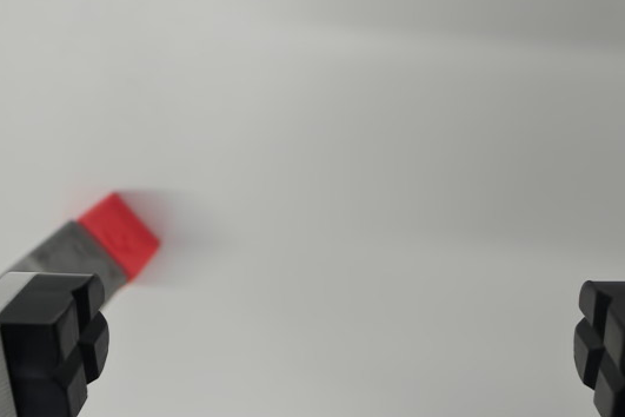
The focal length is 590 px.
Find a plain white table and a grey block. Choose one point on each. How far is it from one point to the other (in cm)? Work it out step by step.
Plain white table: at (414, 146), depth ≈ 42.8 cm
Grey block: at (71, 258), depth ≈ 36.5 cm
Gap across the image ≈ 22.6 cm
Depth gap = 42.8 − 36.5 = 6.3 cm
Total distance = √(gap across the image² + depth gap²) = √(22.6² + 6.3²) = 23.5 cm
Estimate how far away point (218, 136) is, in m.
0.429
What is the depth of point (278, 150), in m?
0.431
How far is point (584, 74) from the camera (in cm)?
41.4
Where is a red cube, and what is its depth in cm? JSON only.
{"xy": [120, 235], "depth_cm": 41.6}
